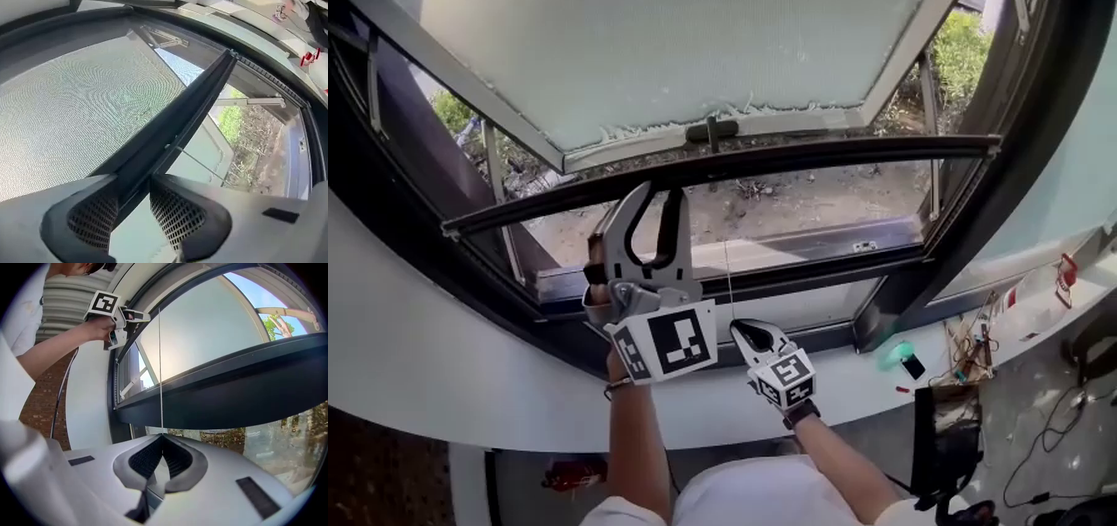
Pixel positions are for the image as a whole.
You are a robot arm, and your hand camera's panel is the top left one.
Query: Need depth of the bar at (x=188, y=109) from the camera.
Result: Roughly 0.146 meters.
Query: Given the surface at (x=85, y=87) and the surface at (x=109, y=217), return the one closer to the camera.
Result: The surface at (x=109, y=217) is the nearer one.
Query: distance camera the surface at (x=113, y=137)
Result: Close to 0.365 meters.
Query: Give the depth of the surface at (x=28, y=9) relative to the camera.
Result: Maybe 0.348 meters.
Query: Depth to the surface at (x=181, y=190), please.
Result: I'd estimate 0.078 meters.
Query: What's the camera's distance to the surface at (x=21, y=157)?
Result: Its depth is about 0.211 meters.
